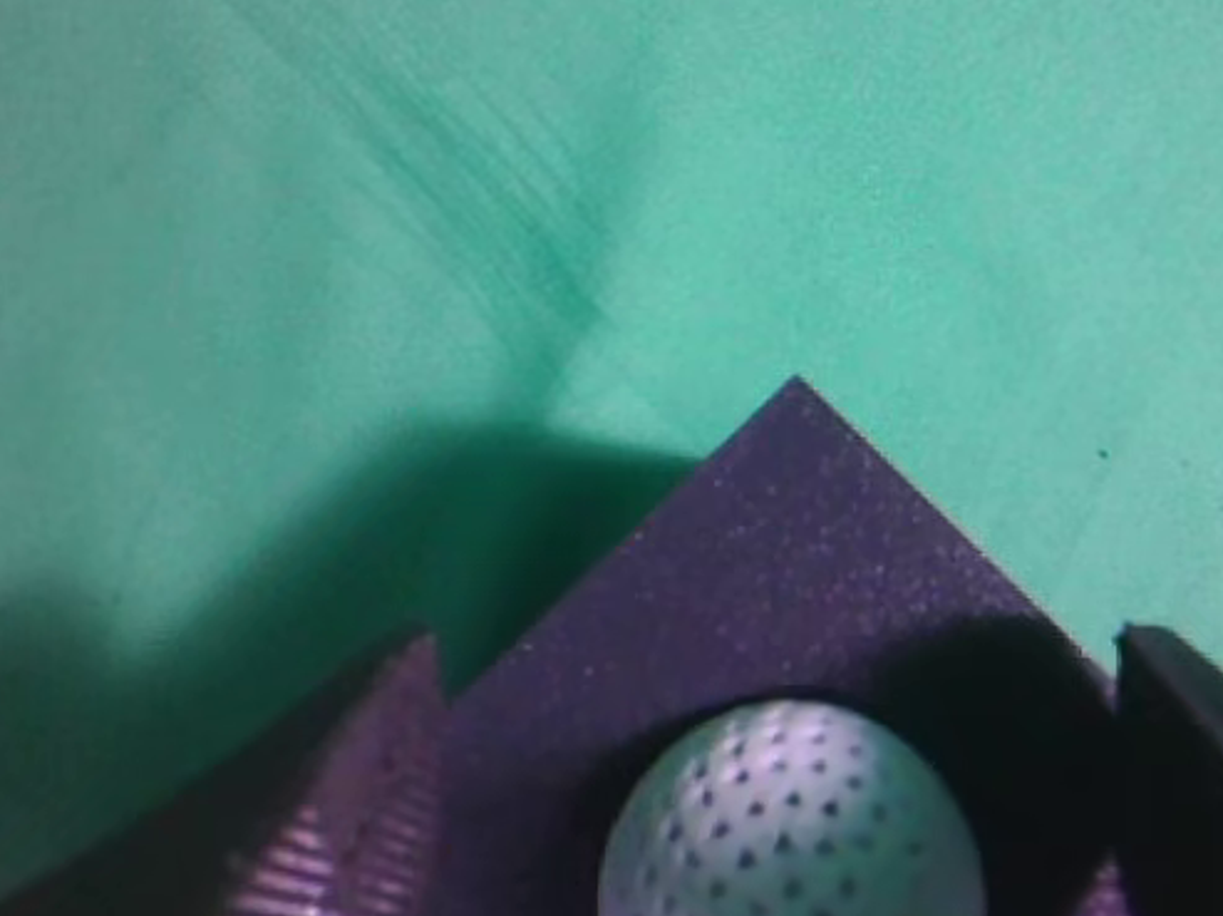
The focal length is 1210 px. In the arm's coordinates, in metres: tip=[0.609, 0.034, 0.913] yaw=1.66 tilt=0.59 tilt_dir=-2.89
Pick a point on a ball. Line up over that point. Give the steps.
Ball: pixel (795, 855)
Spot straight below the gripper: (783, 608)
Error right in the picture ≈ 0.003 m
Error up in the picture ≈ -0.023 m
Picture right, in the arm's axes = (cos(yaw), sin(yaw)) = (cos(1.66), sin(1.66)) = (-0.089, 0.996)
Picture up, in the arm's axes = (-sin(yaw), cos(yaw)) = (-0.996, -0.089)
Move = error right · picture right + error up · picture up = 0.003 · (-0.089, 0.996) + (-0.023) · (-0.996, -0.089) = (0.023, 0.005) m
Goal = tip + move = (0.609, 0.034) + (0.023, 0.005) = (0.632, 0.039) m
Length of the move = √(0.023² + 0.005²) = 0.024 m
Already lined up (within 0.02 m)? 0.024 ≥ 0.02, so no
